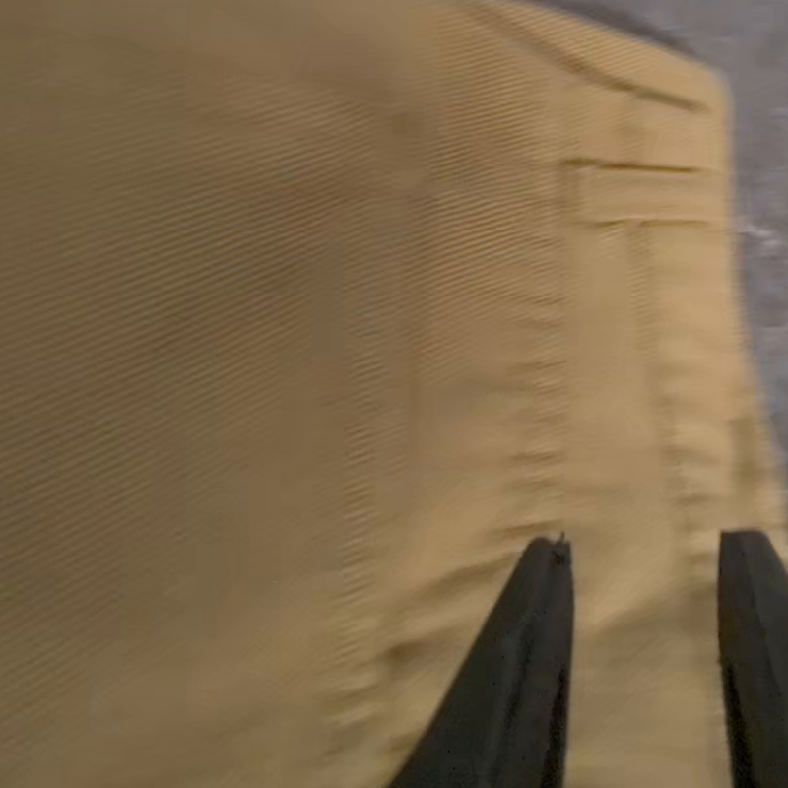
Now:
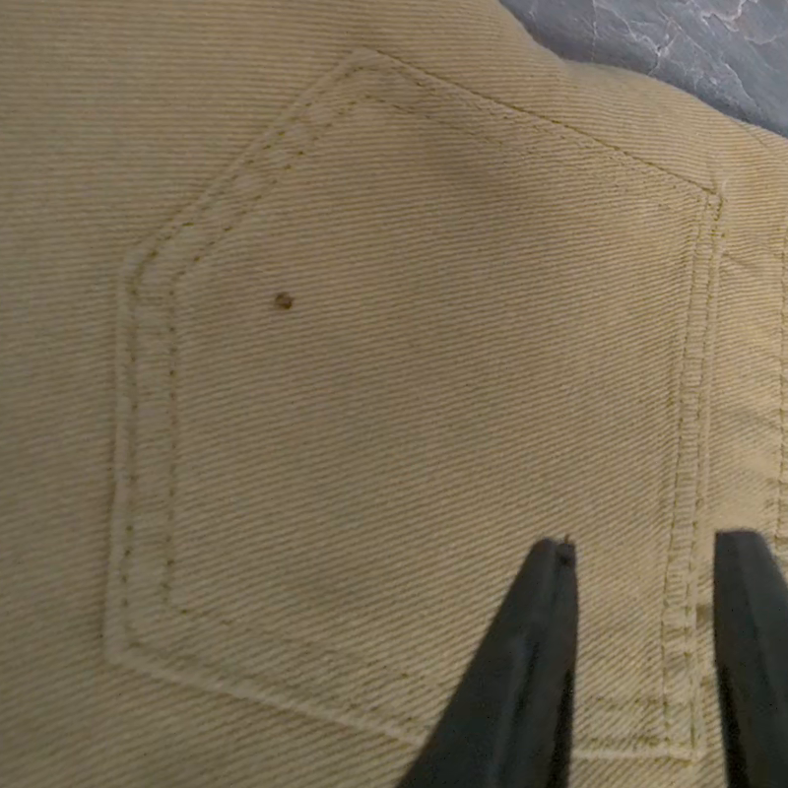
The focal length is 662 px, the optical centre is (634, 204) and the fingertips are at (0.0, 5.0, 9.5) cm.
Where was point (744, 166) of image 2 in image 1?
[450, 57]
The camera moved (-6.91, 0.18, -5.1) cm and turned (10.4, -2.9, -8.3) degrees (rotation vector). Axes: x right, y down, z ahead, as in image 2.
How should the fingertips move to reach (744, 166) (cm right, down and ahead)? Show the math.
In image 1: (450, 57)
Lens distortion: small
With the camera's turn undone = (450, 57) rotated by (-10.4, 2.9, 8.3) degrees = (504, 159)
Disparity in x = 504 - 744 = -240 px
Pixels from centre = 504 - 634 = -130 px
Depth = (focal length × move right - pixels from centre × move ahead) / disparity = (662 × (-6.91) - (-130) × (-5.1)) / (-240) = (-4574.42 - 663) / (-240) = -5237.42 / (-240) = 21.8 cm
Right of the camera = (x - centre x) × depth / focal length = (744 - 634) × 21.8 / 662 = 3.6 cm
Down from the camera = (y - centre y) × depth / focal length = (166 - 204) × 21.8 / 662 = -1.3 cm
From the fingertips = (right, down, depth) - fingertips = (3.6, -1.3, 21.8) - (0.0, 5.0, 9.5) = (3.6, -6.3, 12.3) cm
Between the fingers? no
